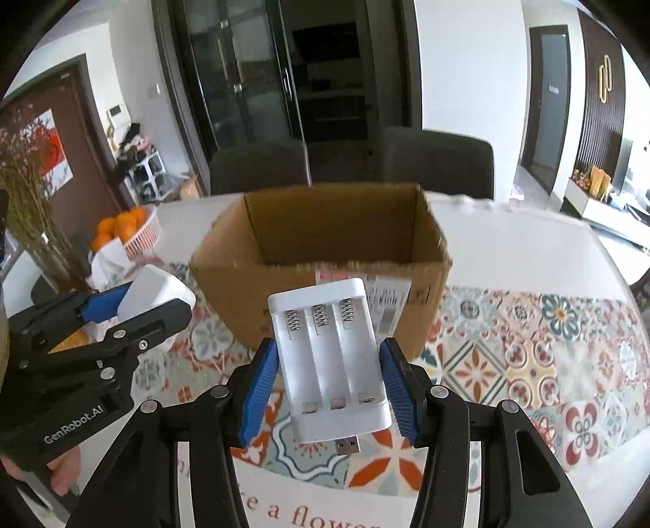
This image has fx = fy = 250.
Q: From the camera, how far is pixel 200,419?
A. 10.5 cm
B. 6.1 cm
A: B. 6.1 cm
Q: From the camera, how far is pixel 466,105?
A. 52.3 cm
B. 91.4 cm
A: B. 91.4 cm
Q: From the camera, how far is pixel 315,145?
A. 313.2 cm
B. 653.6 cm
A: A. 313.2 cm
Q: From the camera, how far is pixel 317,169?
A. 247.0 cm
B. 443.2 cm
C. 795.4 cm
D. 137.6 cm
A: A. 247.0 cm
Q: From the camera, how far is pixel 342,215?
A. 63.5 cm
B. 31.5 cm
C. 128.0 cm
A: B. 31.5 cm
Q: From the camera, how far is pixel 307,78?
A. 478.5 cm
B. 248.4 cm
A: B. 248.4 cm
